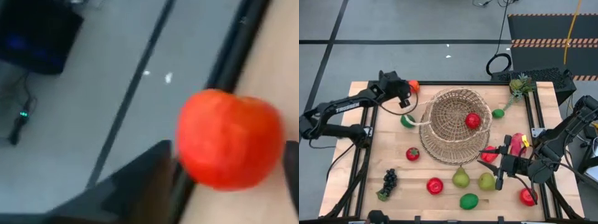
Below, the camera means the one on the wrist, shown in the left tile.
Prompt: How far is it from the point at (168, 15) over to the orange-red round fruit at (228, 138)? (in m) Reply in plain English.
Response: Roughly 1.518 m.

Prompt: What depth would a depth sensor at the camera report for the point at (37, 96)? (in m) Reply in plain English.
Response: The camera is 2.245 m from the point at (37, 96).

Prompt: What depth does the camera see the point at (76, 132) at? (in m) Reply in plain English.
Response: Depth: 1.821 m.

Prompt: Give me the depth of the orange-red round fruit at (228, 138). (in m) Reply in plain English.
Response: The camera is 0.169 m from the orange-red round fruit at (228, 138).

